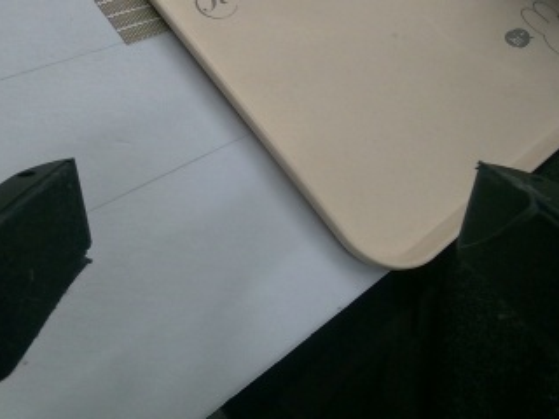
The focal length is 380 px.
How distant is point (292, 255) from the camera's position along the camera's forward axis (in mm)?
194

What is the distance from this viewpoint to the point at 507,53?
318mm

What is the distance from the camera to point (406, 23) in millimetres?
299

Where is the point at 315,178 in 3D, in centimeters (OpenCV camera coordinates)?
(1.9, -1.7, 21.5)

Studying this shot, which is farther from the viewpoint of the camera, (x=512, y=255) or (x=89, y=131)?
(x=89, y=131)

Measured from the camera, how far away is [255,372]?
16.4 centimetres

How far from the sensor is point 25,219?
0.064 m

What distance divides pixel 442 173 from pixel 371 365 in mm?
126

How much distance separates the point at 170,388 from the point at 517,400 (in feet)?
0.565

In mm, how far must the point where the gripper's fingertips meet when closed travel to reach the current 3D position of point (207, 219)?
88

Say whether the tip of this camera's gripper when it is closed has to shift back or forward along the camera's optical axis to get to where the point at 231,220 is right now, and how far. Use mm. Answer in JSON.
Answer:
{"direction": "forward", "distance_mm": 84}

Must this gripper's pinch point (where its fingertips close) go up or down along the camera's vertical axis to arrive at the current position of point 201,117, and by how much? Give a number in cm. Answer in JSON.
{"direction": "up", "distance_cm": 4.8}

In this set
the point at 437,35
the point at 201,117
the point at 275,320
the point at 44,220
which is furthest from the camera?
the point at 437,35

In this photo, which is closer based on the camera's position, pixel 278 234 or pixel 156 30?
pixel 278 234

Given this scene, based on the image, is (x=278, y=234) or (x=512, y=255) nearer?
(x=512, y=255)

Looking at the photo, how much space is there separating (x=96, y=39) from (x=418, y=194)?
0.697 feet

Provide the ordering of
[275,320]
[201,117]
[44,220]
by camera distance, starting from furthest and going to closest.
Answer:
[201,117]
[275,320]
[44,220]

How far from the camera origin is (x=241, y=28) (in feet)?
0.817

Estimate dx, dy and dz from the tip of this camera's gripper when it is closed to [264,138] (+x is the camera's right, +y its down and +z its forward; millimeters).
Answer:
(-4, -35, 104)

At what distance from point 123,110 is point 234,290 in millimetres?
115

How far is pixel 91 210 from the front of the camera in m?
0.172

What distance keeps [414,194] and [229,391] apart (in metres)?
0.150

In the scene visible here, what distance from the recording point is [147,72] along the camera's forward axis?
0.713 ft

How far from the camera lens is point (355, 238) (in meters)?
0.205

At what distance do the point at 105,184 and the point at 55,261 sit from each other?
0.386 ft

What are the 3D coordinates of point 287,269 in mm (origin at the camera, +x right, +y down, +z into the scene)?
(3, 30, 189)

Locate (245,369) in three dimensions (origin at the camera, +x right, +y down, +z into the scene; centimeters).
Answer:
(-1.5, 6.9, 16.3)
